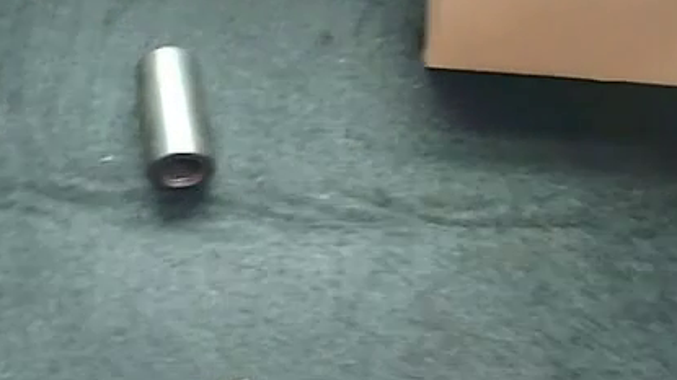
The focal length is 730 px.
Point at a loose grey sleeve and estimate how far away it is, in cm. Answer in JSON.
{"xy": [176, 116], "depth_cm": 18.1}
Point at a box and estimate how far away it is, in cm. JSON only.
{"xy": [612, 30], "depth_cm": 18.4}
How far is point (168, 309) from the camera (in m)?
0.176
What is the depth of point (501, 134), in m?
0.196
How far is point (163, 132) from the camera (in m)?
0.179
